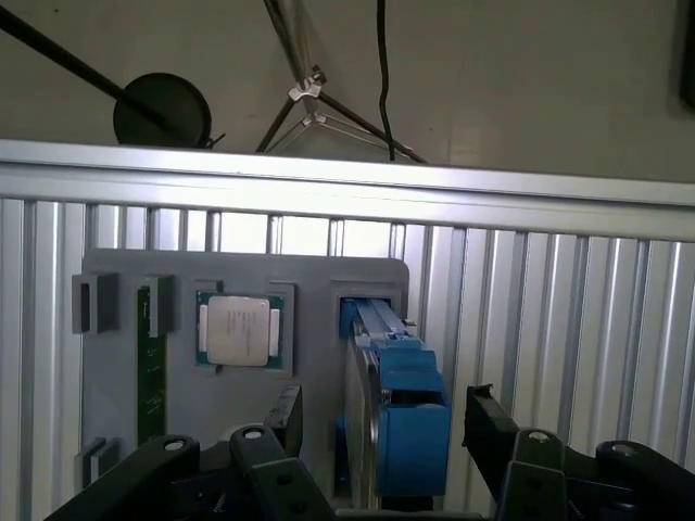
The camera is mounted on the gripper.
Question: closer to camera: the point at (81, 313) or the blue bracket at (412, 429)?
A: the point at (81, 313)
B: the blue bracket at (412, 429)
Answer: B

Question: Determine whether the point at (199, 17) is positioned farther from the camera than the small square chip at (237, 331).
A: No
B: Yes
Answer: B

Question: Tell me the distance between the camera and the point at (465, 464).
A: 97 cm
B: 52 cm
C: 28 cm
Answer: C

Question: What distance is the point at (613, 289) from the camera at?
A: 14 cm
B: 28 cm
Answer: B

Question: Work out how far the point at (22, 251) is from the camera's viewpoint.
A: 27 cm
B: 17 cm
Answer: A

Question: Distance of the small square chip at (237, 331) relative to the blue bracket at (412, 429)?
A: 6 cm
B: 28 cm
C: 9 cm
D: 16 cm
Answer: D

